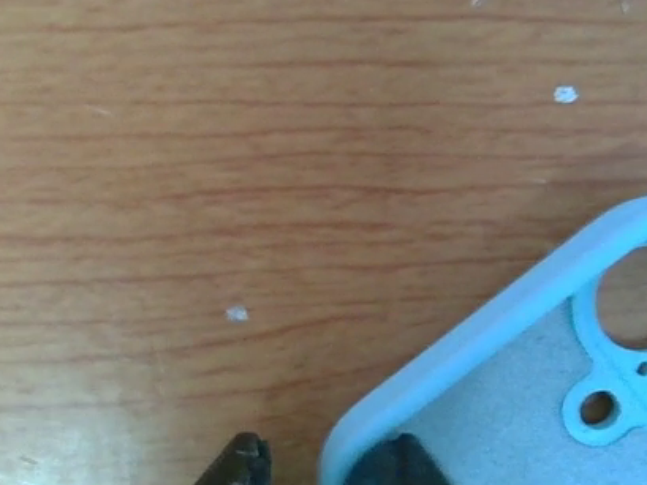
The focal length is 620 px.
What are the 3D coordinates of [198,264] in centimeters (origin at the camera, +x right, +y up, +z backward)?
(-1.9, -0.3, -9.5)

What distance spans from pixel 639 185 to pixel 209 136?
0.07 meters

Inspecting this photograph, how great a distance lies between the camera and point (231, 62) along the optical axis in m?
0.09

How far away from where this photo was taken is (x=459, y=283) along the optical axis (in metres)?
0.10

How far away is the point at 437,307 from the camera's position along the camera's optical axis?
0.10 m

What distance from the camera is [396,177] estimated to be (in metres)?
0.09

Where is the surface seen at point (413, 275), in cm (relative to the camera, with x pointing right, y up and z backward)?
(1.4, -0.5, -9.6)

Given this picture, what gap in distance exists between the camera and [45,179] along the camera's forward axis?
0.09 metres

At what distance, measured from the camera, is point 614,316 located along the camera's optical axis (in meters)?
0.10

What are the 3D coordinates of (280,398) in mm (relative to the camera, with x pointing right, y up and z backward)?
(-7, -25, -98)

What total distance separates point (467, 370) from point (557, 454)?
2.2cm

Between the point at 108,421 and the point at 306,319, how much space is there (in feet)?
0.12

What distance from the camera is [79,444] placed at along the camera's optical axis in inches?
3.87

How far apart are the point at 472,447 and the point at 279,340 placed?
0.04 metres

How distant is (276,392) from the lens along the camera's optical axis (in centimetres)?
9.8

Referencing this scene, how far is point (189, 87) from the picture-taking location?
91mm

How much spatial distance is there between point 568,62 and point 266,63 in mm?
45

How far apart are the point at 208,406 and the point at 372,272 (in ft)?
0.11
